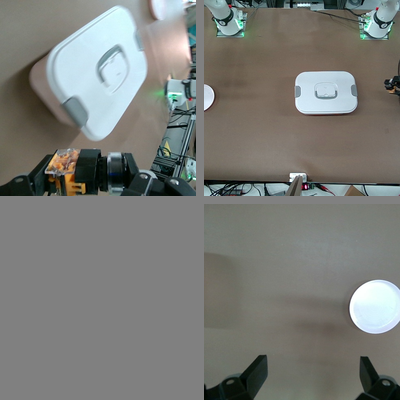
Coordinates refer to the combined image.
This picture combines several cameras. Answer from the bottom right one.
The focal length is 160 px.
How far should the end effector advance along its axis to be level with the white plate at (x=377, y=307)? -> About 38.3 centimeters along the axis.
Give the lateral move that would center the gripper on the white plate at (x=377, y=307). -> 19.4 centimeters right.
